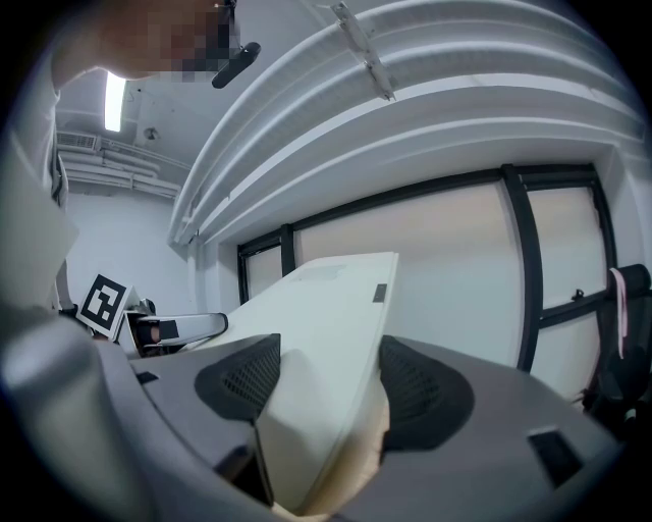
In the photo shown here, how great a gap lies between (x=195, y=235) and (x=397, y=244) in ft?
7.946

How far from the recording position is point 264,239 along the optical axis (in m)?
1.485

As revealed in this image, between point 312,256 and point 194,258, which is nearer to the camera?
point 312,256

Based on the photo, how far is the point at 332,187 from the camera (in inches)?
32.22

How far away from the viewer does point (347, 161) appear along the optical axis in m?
0.734

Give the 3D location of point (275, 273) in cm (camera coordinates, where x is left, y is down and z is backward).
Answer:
(50.6, 12.0, -143.9)

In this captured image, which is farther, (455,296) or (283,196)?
(283,196)

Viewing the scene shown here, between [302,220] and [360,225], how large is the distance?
1.617 feet

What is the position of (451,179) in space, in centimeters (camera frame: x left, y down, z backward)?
(-70.3, -46.2, -67.4)

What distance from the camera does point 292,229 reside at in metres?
1.318

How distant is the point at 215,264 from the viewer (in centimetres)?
159.3

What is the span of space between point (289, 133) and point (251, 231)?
0.999 metres

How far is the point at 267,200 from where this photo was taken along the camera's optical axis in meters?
1.079

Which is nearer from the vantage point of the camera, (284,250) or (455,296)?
(455,296)

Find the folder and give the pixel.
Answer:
[326,306]

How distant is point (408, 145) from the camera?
566mm

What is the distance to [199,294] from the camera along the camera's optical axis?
174.2 centimetres

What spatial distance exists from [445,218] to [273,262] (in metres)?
1.423
